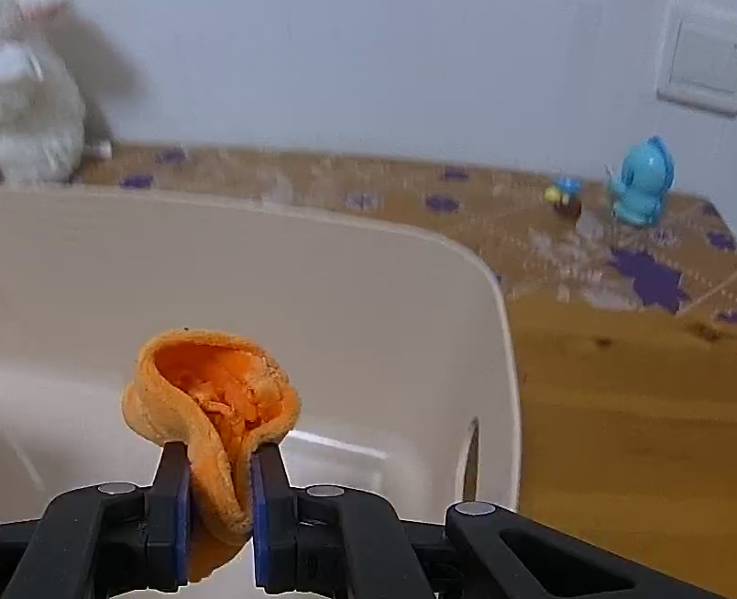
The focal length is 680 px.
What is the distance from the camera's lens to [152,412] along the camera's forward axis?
0.448 feet

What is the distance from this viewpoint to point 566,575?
80mm

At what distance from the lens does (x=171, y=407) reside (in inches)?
5.07

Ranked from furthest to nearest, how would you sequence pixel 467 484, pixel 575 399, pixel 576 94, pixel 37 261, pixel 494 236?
pixel 576 94 → pixel 494 236 → pixel 575 399 → pixel 37 261 → pixel 467 484

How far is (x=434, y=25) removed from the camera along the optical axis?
1.765ft

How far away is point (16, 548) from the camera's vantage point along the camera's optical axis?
75mm

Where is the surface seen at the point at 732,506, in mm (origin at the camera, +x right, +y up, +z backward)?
(201, -107, -318)

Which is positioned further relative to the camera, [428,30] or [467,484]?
[428,30]

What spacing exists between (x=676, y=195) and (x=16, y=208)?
55.8cm

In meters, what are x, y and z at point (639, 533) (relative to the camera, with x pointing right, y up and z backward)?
(0.137, -0.112, -0.304)

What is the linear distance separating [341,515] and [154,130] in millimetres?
580

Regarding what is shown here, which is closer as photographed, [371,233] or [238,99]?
[371,233]

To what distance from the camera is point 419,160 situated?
23.88 inches

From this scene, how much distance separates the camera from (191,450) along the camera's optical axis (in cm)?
12.2

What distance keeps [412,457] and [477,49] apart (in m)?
0.376

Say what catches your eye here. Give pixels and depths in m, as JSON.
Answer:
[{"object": "orange cloth", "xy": [212, 393], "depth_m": 0.139}, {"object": "blue figurine", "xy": [639, 186], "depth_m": 0.527}]

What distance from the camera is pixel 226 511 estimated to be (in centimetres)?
11.5

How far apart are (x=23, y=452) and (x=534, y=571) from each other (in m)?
0.300
